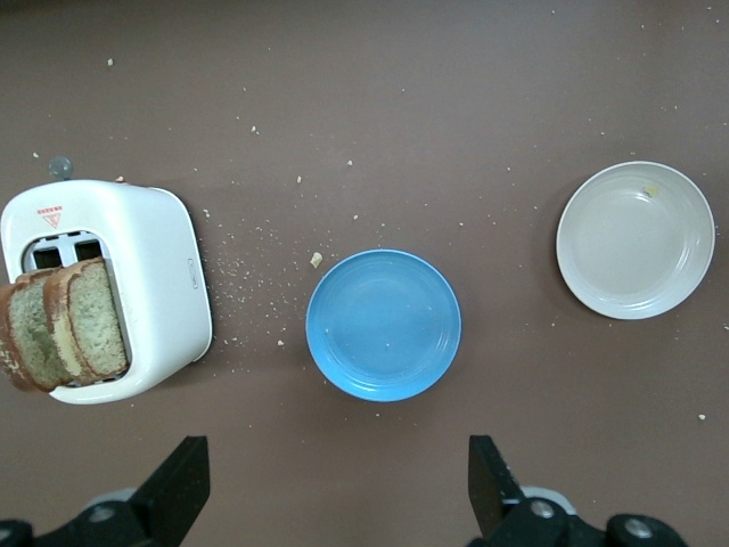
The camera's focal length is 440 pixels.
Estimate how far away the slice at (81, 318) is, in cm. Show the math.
Real size ~ 11.0 cm
Opposite edges: (69, 267), (97, 380)
Size in the image = sqrt((97 - 69)**2 + (380 - 267)**2) = 116 px
Distance = focal length * real size / size in the image = 440 * 11.0 / 116 = 41.7 cm
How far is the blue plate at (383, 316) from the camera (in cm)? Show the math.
Real size ~ 19.8 cm
Opposite edges: (306, 325), (460, 325)
Size in the image = 460 - 306 = 154 px
Distance = focal length * real size / size in the image = 440 * 19.8 / 154 = 56.6 cm
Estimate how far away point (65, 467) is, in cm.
61.6
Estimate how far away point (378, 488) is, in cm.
61.3
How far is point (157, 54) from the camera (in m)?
0.557
